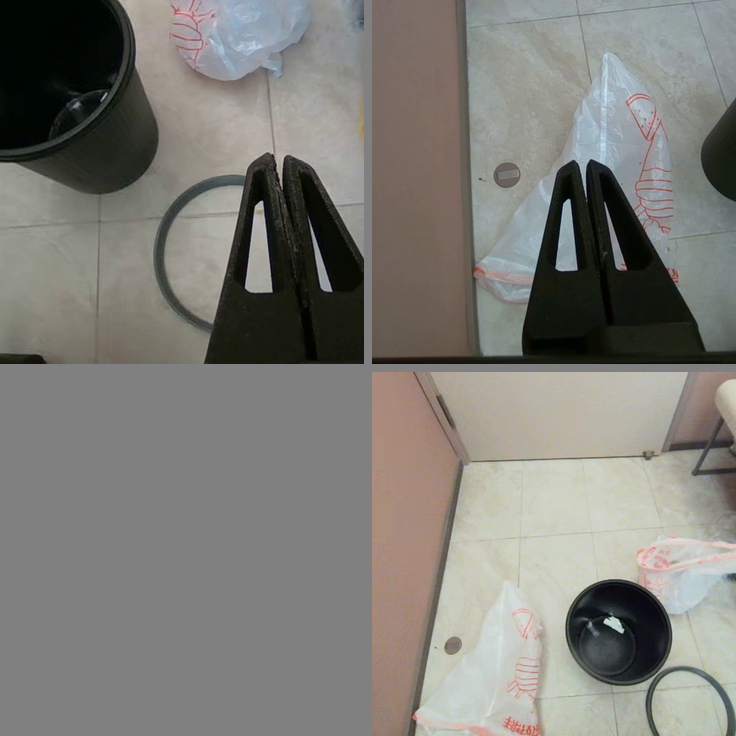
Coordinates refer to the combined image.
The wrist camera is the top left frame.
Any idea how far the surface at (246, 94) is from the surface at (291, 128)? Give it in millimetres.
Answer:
approximately 103 millimetres
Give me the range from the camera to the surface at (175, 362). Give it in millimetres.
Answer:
approximately 616 millimetres
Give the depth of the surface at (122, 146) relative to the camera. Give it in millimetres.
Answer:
approximately 547 millimetres
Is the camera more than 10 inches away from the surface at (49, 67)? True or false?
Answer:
true
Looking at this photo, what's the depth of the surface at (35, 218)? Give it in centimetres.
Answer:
approximately 71.6 centimetres
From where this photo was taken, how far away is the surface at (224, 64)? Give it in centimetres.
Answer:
approximately 63.7 centimetres
